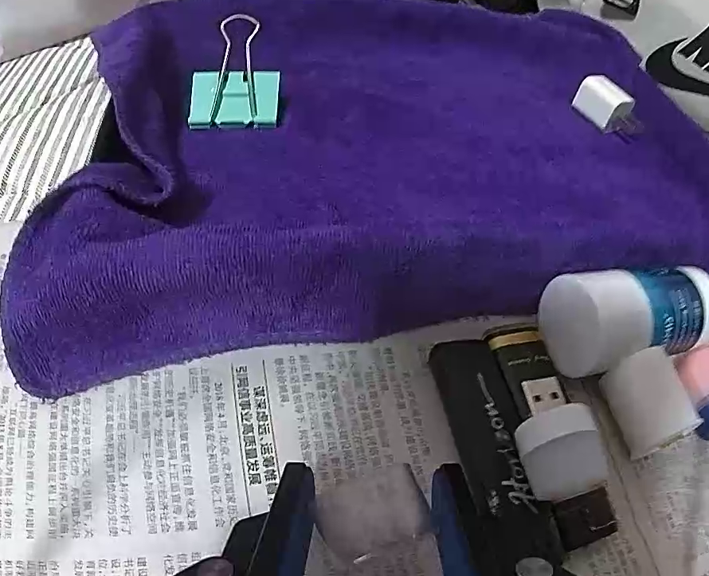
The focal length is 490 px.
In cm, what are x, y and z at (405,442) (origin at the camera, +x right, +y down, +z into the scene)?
(1.6, 4.7, 14.3)

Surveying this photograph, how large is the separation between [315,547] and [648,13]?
0.413m

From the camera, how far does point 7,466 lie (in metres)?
0.117

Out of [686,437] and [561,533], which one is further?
[686,437]

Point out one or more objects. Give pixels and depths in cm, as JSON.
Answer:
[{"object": "USB light", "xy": [559, 430], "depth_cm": 12.0}, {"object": "white charger plug", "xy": [603, 105], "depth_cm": 26.3}, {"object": "teal binder clip", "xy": [236, 99], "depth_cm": 21.2}, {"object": "purple towel", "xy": [396, 183], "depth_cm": 20.5}]

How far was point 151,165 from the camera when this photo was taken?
6.54 inches

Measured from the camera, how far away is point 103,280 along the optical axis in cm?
12.5

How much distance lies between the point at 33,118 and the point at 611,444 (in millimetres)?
321

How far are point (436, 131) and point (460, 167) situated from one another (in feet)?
0.095

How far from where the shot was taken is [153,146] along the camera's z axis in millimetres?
178

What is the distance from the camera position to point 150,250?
5.03 inches

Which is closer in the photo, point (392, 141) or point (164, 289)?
point (164, 289)

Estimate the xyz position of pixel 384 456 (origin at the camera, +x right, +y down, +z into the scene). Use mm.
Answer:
(9, 50, 139)

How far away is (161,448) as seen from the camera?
0.131 m

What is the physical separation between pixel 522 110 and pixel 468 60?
5.6 centimetres

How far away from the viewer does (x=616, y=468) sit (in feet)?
0.474

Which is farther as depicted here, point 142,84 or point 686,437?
point 142,84

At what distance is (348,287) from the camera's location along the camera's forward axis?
0.146 meters
